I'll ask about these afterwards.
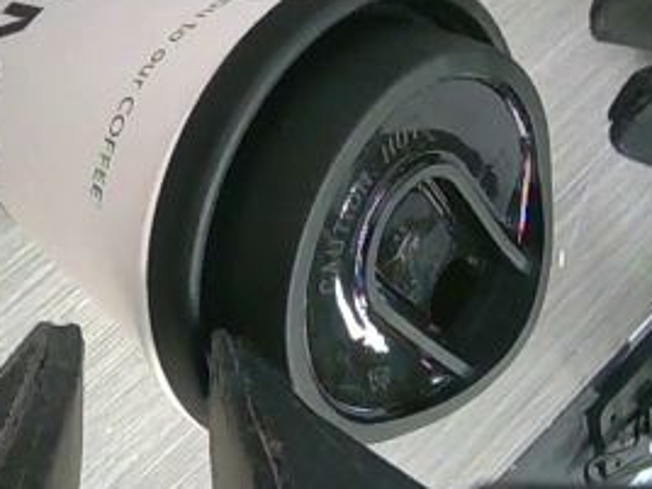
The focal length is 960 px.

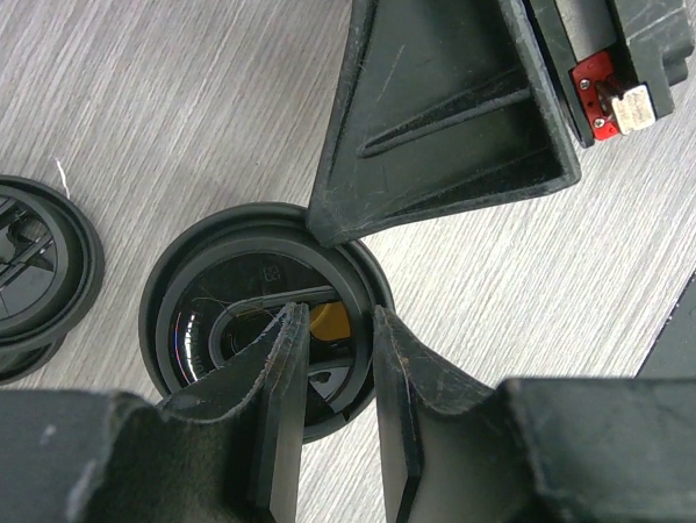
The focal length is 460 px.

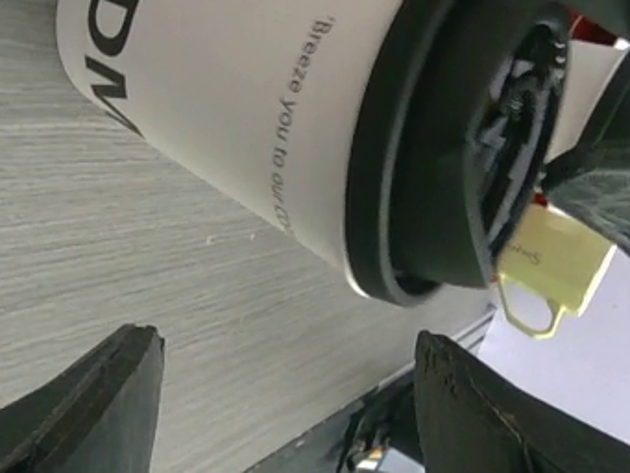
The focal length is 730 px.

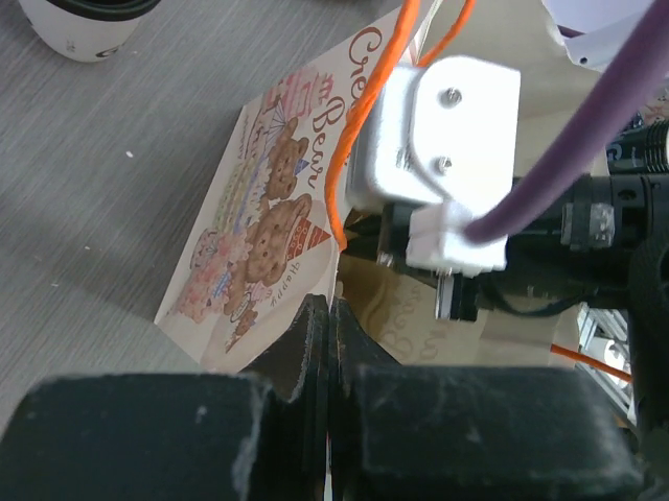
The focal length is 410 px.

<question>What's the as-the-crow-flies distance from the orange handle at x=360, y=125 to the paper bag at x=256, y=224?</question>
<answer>around 118 millimetres</answer>
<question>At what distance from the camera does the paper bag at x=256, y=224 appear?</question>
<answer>around 226 millimetres</answer>
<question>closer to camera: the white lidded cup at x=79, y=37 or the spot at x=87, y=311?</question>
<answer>the white lidded cup at x=79, y=37</answer>
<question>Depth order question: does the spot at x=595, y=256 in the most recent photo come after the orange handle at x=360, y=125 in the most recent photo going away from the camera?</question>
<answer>yes</answer>
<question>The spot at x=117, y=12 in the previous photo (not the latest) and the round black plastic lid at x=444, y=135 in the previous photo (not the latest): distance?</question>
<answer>around 96 millimetres</answer>
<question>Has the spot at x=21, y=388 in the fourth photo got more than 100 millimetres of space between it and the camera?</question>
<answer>yes</answer>
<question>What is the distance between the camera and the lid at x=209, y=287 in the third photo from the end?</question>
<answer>around 152 millimetres</answer>
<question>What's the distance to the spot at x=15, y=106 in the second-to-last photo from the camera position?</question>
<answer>around 204 millimetres</answer>
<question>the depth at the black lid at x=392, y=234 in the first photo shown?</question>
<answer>around 164 millimetres</answer>
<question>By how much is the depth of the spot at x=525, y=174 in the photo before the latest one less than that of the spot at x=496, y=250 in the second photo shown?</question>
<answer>91 millimetres</answer>
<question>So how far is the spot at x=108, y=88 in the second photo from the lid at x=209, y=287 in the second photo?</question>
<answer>around 166 millimetres</answer>
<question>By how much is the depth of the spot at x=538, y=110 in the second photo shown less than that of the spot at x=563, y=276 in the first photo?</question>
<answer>362 millimetres</answer>
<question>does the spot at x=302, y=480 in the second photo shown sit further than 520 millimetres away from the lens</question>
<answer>no</answer>
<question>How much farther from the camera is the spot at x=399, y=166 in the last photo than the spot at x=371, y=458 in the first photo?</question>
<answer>20 millimetres</answer>
